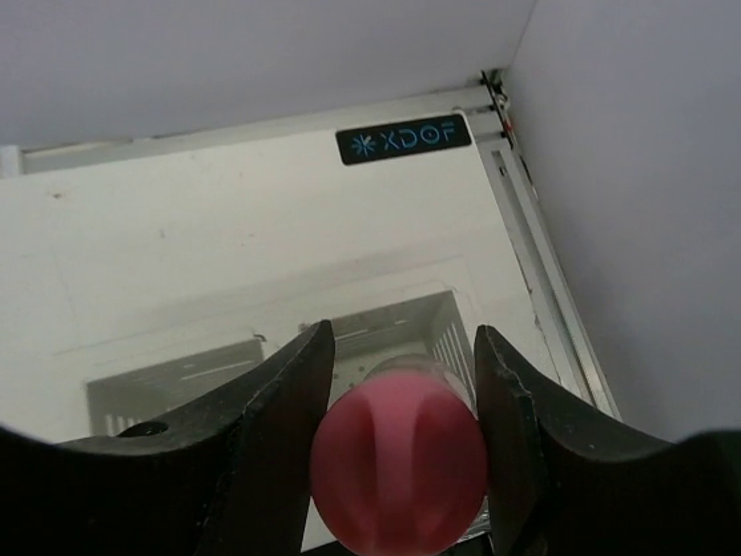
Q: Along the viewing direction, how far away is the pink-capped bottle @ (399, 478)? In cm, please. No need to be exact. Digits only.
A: 11
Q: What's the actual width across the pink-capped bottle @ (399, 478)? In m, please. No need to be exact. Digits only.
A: 0.04
